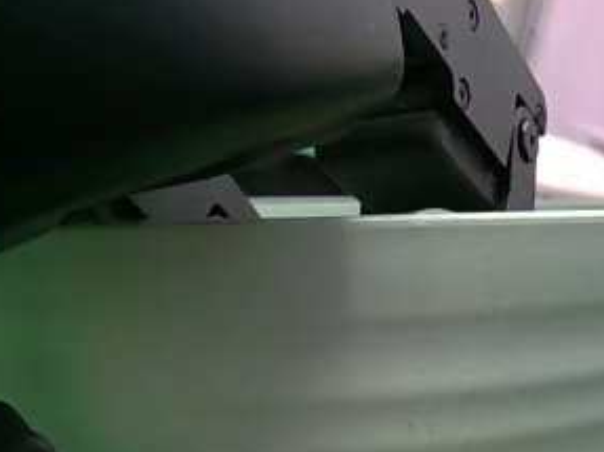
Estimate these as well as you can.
Q: Please report the distance between the lens and the bowl @ (367, 366).
A: 3.6 inches
Q: I want to know how far the spot at (110, 257) is from the bowl @ (367, 366).
A: 1.2 inches
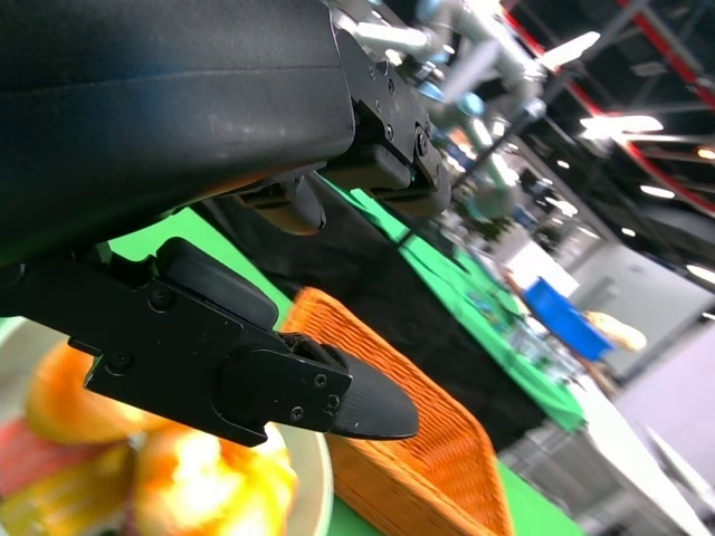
Q: Please report the distance between the lens and the spot at (673, 312).
A: 47.2 inches
Q: I want to know how far the spot at (673, 179) is from the spot at (673, 151).
A: 16.2 inches
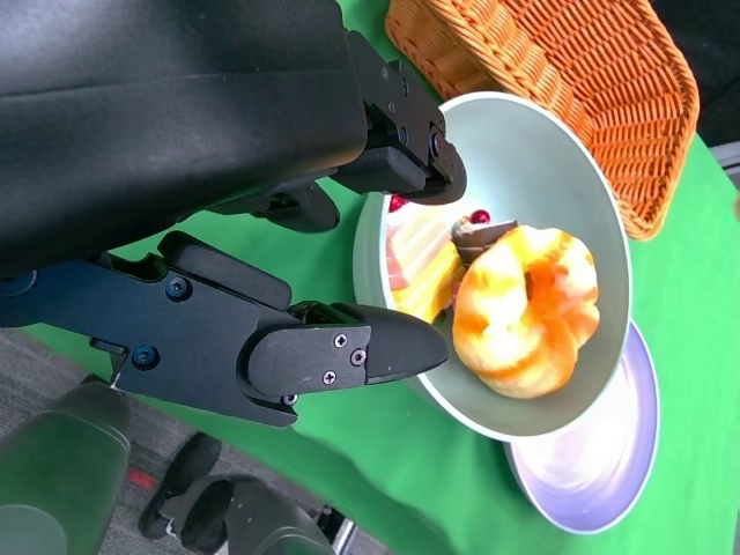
Q: Please report the distance between the lens and the bowl @ (544, 174).
A: 12.8 inches
Q: I want to know how far the plate @ (590, 464) is from the spot at (513, 201).
A: 9.3 inches
